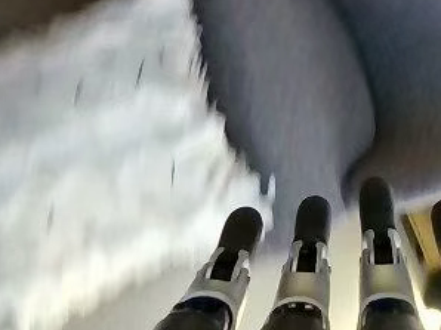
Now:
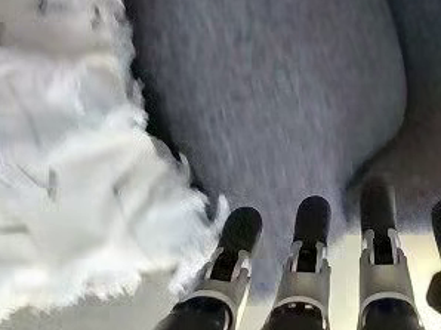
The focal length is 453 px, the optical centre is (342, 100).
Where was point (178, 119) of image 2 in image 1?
[238, 127]
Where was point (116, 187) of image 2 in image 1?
[209, 170]
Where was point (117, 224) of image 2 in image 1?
[210, 194]
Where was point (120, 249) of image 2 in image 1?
[213, 216]
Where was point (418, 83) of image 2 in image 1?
[382, 109]
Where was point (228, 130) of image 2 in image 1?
[271, 134]
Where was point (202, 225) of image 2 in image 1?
[258, 198]
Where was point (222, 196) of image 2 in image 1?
[270, 178]
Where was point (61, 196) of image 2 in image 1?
[178, 174]
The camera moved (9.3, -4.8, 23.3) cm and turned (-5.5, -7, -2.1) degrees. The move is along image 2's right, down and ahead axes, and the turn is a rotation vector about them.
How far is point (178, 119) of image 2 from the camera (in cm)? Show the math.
In image 1: (238, 127)
Lens distortion: small
With the camera's turn undone = (238, 127) rotated by (5.5, 7, 2.1) degrees = (295, 81)
Disparity in x = 295 − 178 = 117 px
Pixels from centre = 295 − 342 = -47 px
Depth = (focal length × move right − pixels from centre × move ahead) ÷ disparity = (453 × 9.3 − (-47) × 23.3) ÷ 117 = (4212.9 − (-1095.1)) ÷ 117 = 5308 ÷ 117 = 45.4 cm
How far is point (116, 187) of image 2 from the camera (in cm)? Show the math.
In image 1: (209, 170)
Lens distortion: small
With the camera's turn undone = (209, 170) rotated by (5.5, 7, 2.1) degrees = (267, 121)
Disparity in x = 267 − 116 = 151 px
Pixels from centre = 267 − 342 = -75 px
Depth = (focal length × move right − pixels from centre × move ahead) ÷ disparity = (453 × 9.3 − (-75) × 23.3) ÷ 151 = (4212.9 − (-1747.5)) ÷ 151 = 5960.4 ÷ 151 = 39.5 cm
